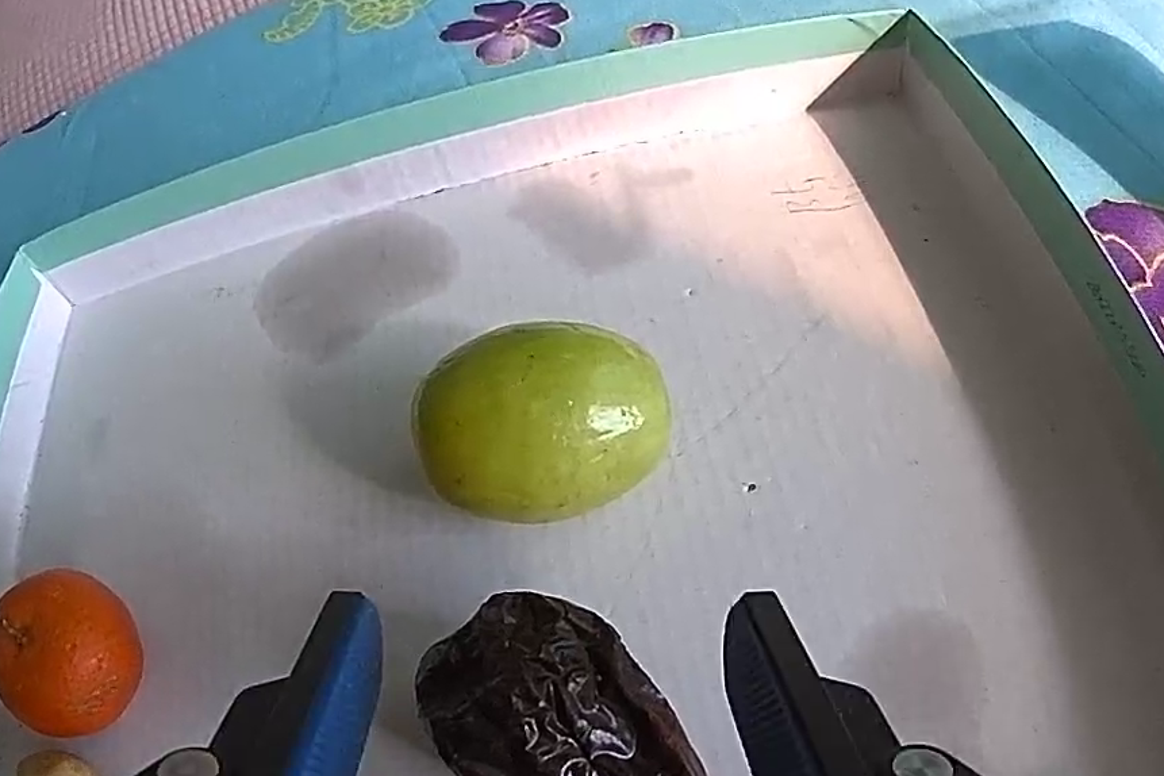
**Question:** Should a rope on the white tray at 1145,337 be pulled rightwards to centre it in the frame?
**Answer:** no

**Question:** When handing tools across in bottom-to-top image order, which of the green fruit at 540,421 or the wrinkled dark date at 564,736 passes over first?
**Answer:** the wrinkled dark date

